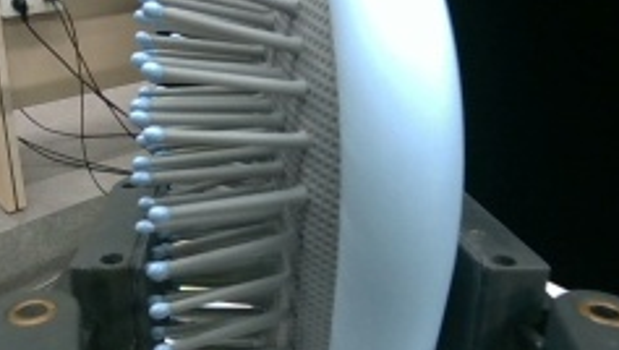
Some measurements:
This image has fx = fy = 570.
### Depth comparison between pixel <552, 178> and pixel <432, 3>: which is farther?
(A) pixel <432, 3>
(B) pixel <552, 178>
B

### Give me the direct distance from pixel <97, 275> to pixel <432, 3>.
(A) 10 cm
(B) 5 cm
B

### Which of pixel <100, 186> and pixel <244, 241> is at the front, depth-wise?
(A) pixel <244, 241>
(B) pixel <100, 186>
A

